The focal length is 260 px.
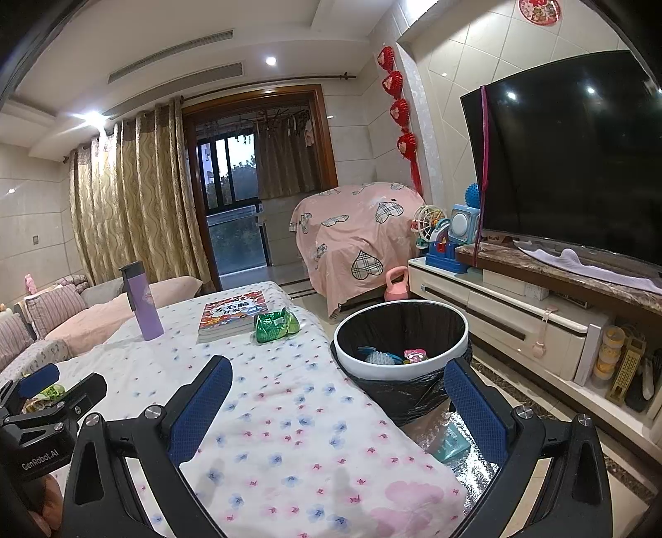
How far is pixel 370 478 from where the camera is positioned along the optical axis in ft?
0.559

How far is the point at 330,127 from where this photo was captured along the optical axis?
224.8cm

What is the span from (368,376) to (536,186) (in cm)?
103.5

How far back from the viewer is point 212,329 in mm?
473

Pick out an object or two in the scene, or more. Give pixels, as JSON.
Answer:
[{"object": "bin", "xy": [399, 364]}]

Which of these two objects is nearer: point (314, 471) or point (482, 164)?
point (314, 471)

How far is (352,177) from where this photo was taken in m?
2.420

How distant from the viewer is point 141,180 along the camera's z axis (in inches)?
70.76

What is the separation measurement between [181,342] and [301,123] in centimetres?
311.7

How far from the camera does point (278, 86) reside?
200.4 centimetres

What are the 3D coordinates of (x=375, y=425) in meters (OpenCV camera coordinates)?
(0.040, 0.145, 0.231)

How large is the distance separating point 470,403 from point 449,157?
1708 millimetres

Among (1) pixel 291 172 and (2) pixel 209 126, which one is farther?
(1) pixel 291 172

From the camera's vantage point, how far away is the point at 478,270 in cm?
108.7

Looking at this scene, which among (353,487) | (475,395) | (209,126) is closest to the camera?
(475,395)

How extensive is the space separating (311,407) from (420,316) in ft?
0.853

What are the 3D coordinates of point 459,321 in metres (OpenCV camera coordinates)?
(0.188, 0.057, 0.355)

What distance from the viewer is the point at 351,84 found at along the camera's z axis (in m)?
2.134
